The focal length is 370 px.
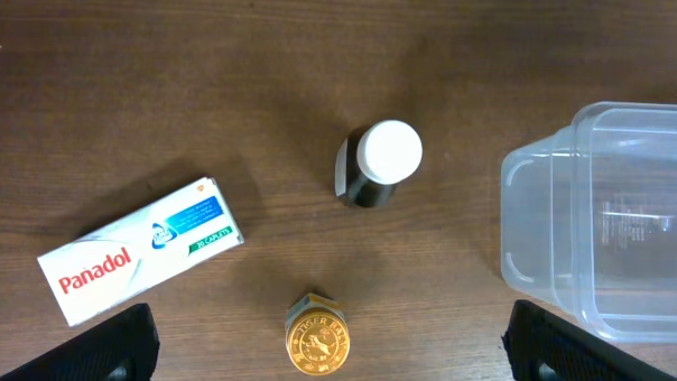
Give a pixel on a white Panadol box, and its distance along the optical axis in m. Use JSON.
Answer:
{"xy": [138, 263], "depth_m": 0.236}

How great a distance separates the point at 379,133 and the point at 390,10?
179 millimetres

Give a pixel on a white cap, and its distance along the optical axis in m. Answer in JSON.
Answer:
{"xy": [381, 160], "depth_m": 0.178}

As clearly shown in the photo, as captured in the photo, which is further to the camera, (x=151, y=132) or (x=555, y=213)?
(x=151, y=132)

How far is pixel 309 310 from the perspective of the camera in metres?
0.232

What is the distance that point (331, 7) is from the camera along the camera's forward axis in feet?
0.982

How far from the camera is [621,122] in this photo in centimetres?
22.7

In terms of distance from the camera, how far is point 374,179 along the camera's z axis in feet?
0.614

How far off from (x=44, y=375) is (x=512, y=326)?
101 mm

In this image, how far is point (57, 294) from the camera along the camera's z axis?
0.758 feet

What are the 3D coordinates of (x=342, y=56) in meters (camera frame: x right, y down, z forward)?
(0.003, -0.109, 0.296)

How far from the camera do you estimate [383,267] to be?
28.5 centimetres

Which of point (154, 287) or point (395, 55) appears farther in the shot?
point (395, 55)

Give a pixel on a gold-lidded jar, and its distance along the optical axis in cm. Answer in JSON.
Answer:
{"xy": [318, 334], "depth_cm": 22.4}

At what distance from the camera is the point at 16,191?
259 mm

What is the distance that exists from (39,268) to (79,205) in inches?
2.02

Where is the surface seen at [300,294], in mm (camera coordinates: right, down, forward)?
(-29, 79, 276)

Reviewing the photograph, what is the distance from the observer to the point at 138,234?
0.777 ft

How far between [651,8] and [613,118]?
20.5cm

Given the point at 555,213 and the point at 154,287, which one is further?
the point at 154,287
